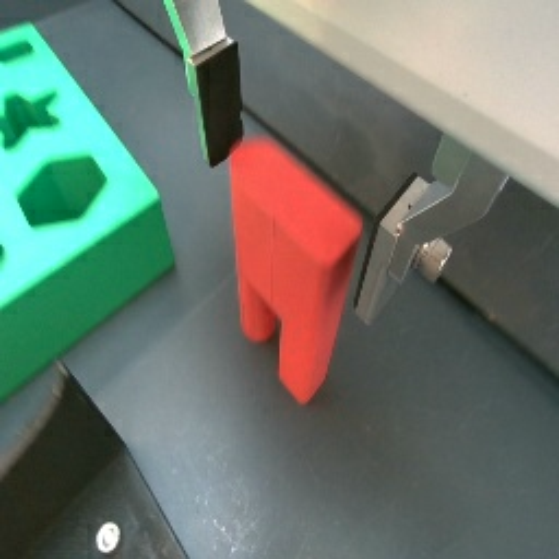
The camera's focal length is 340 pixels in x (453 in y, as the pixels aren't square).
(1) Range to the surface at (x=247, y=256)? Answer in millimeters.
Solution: 169 mm
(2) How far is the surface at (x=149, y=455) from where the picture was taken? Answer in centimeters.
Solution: 18.8 cm
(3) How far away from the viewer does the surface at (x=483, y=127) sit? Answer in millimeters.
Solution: 65 mm
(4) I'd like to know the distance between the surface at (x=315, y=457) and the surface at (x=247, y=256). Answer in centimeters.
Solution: 9.3 cm
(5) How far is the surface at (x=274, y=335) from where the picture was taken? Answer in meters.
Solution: 0.225 m
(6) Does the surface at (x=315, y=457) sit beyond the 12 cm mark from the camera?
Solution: Yes
